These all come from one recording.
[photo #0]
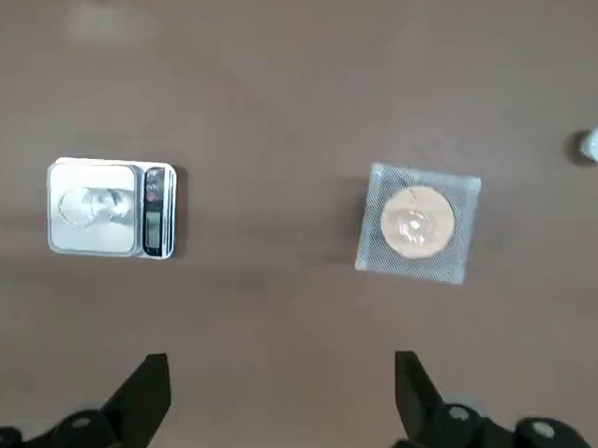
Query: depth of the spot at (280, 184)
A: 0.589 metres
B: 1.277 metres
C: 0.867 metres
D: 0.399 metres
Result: A: 0.589 metres
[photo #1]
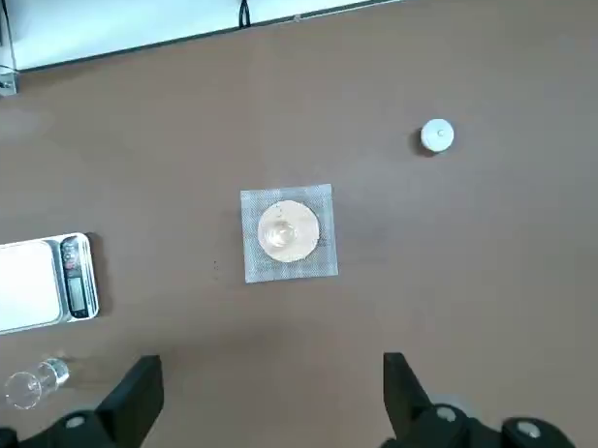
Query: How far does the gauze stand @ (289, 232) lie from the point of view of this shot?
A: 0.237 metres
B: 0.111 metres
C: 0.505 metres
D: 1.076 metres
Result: C: 0.505 metres
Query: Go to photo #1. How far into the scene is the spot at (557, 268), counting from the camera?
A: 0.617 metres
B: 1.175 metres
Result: A: 0.617 metres
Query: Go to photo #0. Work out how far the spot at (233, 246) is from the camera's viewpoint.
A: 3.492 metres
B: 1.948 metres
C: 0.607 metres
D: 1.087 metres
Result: C: 0.607 metres
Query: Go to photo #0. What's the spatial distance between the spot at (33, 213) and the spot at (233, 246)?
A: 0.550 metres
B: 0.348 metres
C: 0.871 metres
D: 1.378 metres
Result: B: 0.348 metres
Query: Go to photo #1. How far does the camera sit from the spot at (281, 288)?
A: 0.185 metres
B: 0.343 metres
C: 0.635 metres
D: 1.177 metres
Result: C: 0.635 metres
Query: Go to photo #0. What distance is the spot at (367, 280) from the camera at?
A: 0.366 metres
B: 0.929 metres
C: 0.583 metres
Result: C: 0.583 metres
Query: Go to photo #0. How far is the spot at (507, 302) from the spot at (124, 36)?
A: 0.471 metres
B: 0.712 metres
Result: B: 0.712 metres
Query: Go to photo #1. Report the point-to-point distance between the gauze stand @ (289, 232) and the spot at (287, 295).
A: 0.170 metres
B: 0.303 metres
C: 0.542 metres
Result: A: 0.170 metres
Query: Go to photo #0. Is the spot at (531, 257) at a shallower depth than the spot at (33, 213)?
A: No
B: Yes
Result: B: Yes
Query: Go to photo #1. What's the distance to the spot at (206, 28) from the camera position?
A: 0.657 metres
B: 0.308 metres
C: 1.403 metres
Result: A: 0.657 metres
